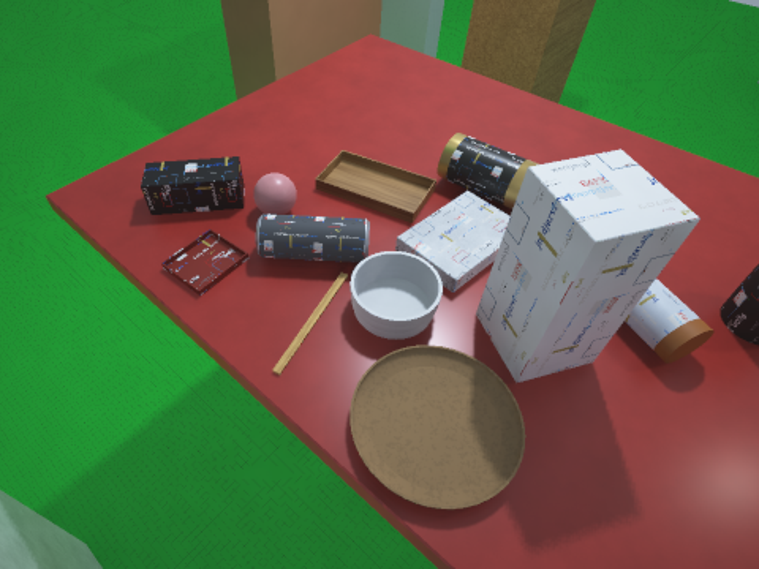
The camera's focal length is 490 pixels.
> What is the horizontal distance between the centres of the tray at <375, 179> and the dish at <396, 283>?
21 cm
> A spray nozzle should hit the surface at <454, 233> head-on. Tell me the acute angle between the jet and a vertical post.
0°
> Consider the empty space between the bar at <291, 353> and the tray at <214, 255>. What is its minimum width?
11 cm
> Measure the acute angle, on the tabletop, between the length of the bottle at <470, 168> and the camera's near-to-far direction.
59°
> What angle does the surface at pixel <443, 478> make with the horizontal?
0°
